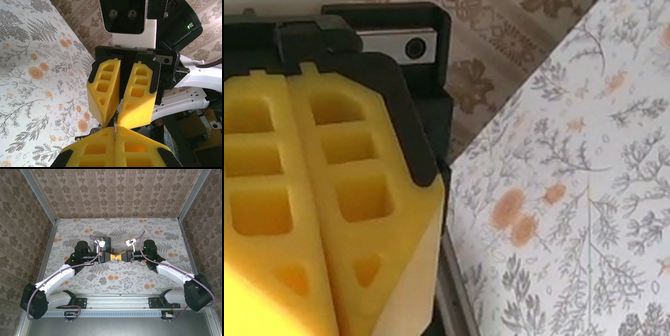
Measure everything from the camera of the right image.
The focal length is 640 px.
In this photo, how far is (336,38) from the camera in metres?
0.14

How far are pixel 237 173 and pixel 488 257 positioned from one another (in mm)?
446

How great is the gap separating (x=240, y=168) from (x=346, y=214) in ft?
0.07

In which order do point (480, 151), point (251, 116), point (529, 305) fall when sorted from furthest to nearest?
point (480, 151) > point (529, 305) > point (251, 116)

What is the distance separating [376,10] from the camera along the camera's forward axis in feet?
0.55

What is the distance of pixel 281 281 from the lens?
3.86 inches

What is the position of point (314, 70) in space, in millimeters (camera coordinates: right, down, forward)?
(-28, -21, 133)

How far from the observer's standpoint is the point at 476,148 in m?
0.67

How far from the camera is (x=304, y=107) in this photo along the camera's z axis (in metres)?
0.12

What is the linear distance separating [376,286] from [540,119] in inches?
20.23

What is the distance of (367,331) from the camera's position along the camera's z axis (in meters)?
0.10

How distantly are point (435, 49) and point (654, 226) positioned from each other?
288 mm

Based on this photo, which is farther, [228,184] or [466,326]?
[466,326]

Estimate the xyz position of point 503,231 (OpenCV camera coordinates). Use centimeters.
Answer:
(4.7, 5.4, 55.2)

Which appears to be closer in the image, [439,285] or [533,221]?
[533,221]

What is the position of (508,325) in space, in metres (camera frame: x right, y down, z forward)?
(0.045, 0.118, 0.480)

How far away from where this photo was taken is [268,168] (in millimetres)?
116

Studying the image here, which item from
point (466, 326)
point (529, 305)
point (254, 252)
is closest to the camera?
point (254, 252)

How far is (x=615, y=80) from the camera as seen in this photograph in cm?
54.6

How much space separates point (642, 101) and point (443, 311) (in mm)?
239

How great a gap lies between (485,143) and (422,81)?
19.20 inches

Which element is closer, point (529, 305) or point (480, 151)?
point (529, 305)

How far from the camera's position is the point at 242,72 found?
128 mm
